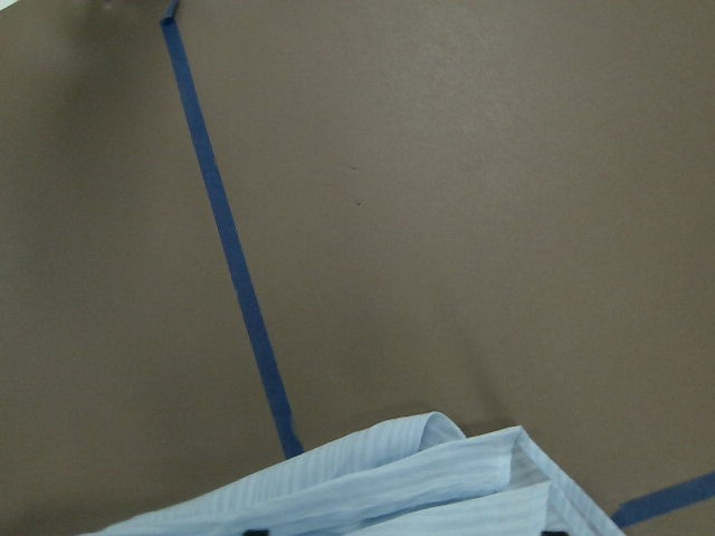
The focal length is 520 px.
- depth to the spot at (650, 447) (inches): 9
- range to the spot at (497, 149) (inches): 11
- the spot at (688, 206) distance from viewpoint (inches): 10
- lens-to-spot at (307, 97) distance (inches): 12
- the spot at (273, 293) depth from viewpoint (inches): 11
- the spot at (333, 351) distance from viewpoint (inches): 10
- the spot at (127, 509) camera distance (inches): 10
- measured distance the spot at (688, 206) to the spot at (273, 293) (inches): 9
